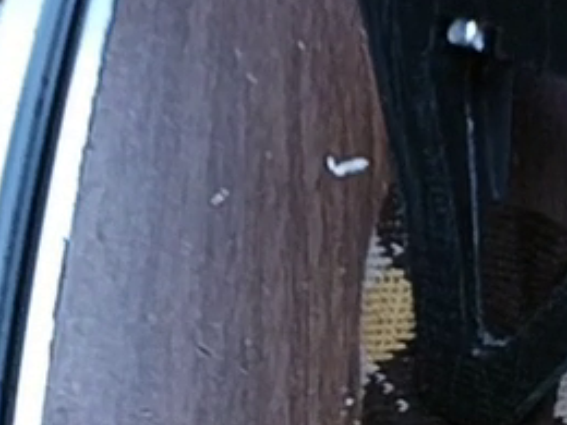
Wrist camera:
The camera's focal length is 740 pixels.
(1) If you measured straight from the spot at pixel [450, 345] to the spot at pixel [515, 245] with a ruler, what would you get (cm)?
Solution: approx. 2.1 cm
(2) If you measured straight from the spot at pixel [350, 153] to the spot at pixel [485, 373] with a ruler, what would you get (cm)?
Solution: approx. 5.4 cm
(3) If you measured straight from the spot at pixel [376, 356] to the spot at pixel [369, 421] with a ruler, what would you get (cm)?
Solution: approx. 1.2 cm
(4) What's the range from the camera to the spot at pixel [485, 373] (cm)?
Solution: approx. 11.5 cm
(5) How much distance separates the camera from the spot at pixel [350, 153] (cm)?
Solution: approx. 14.8 cm
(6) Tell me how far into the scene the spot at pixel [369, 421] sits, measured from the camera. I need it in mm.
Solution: approx. 127 mm
